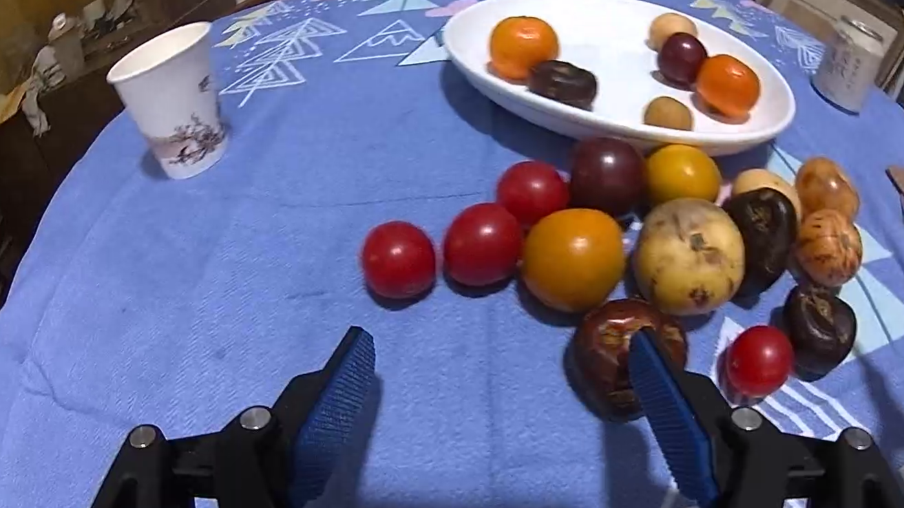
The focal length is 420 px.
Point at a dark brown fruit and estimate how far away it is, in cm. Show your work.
Position in the image: (608, 168)
Endpoints: (571, 171), (645, 182)
Size in pixels = √((645 − 571)² + (182 − 171)²) = 75 px
Physical size ≈ 3.3 cm
Depth = focal length × physical size / size in pixels = 420 × 3.3 / 75 = 18.5 cm
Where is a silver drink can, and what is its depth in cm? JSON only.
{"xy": [845, 76], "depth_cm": 29.1}
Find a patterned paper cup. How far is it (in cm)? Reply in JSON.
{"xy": [164, 82], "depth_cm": 16.8}
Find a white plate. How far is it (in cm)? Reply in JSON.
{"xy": [600, 29], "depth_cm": 34.7}
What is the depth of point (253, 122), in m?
0.259
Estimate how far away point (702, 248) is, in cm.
14.0
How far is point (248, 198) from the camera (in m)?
0.202
